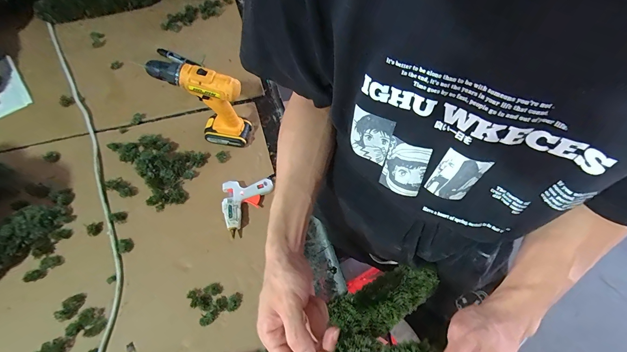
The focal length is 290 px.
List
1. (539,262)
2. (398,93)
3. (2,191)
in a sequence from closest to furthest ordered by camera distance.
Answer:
(398,93) → (539,262) → (2,191)

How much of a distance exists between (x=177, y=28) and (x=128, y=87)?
252mm

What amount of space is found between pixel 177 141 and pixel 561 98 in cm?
76.8

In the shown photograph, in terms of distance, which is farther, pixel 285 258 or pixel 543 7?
pixel 285 258

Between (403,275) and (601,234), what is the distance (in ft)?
0.889

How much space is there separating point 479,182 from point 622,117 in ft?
0.398

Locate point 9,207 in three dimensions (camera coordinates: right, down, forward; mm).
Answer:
(-755, 79, 729)

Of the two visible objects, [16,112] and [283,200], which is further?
[16,112]

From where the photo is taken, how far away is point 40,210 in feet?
2.142

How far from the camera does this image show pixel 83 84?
3.000ft

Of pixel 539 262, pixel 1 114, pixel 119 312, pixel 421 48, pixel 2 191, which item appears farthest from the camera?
pixel 1 114

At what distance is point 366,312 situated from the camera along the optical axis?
47.1cm

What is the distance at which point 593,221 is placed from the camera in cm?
31.2

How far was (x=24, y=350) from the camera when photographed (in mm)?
554

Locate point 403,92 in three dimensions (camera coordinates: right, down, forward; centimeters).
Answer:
(8.6, -8.0, 28.1)

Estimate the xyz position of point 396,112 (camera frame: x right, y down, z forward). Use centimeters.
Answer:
(8.6, -6.5, 30.2)

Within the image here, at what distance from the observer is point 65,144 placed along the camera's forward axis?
0.775 m

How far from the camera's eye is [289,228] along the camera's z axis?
37.4cm

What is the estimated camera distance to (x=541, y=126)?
0.789 feet

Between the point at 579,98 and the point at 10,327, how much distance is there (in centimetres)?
92.7

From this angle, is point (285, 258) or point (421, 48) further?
point (285, 258)

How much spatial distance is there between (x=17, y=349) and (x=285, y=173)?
635 millimetres

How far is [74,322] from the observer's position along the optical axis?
0.575 meters
